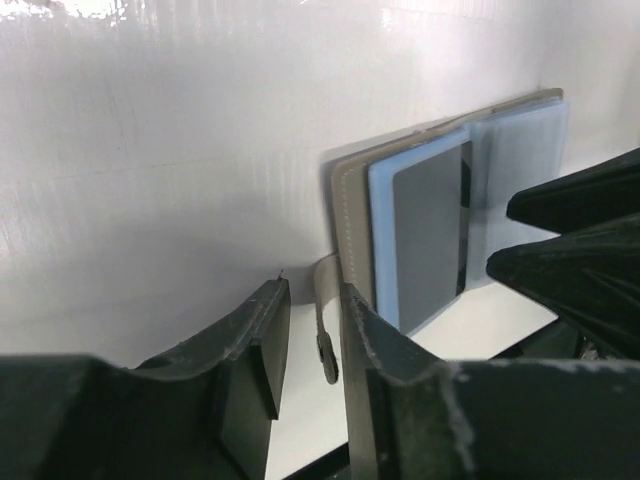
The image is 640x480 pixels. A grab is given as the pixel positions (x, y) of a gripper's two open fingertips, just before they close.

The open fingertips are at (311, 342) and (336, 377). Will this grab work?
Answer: No

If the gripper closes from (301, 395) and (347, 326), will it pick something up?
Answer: No

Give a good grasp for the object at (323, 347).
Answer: [[279, 384], [362, 333]]

